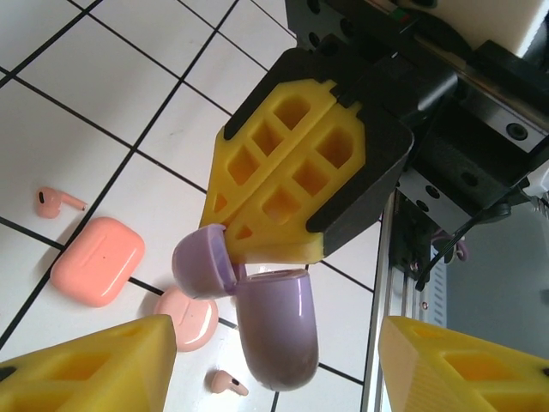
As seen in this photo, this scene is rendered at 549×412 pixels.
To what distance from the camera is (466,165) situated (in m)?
0.111

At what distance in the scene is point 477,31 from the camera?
97 millimetres

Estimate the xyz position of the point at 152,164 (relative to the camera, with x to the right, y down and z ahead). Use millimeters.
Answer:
(-105, -38, 295)

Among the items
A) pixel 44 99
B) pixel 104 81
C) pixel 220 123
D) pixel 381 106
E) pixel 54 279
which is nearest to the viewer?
pixel 381 106

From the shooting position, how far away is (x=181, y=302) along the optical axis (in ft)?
0.821

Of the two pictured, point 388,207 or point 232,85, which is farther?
point 388,207

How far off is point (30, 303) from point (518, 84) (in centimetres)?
27.2

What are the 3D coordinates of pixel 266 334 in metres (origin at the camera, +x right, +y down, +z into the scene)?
(-0.002, 0.030, 0.082)

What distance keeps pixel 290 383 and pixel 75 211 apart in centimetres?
22.5

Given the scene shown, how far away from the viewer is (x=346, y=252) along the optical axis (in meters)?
0.391

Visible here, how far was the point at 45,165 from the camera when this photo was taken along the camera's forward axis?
247 millimetres

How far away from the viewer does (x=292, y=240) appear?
0.334 feet

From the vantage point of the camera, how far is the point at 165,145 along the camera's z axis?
0.309 metres

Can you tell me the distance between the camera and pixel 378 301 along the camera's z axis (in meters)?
0.390

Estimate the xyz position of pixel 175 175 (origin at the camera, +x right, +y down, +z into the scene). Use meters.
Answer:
(-0.088, -0.029, 0.306)

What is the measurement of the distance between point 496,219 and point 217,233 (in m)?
0.406

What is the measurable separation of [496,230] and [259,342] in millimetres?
708

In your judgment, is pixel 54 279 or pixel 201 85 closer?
pixel 54 279

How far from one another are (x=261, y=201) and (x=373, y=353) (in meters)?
0.315

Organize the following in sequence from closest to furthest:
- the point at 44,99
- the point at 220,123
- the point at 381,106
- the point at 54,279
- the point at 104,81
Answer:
the point at 381,106 < the point at 54,279 < the point at 44,99 < the point at 104,81 < the point at 220,123

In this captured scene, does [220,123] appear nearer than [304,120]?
No

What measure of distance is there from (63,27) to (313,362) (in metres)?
0.342

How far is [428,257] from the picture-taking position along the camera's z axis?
1.527 ft
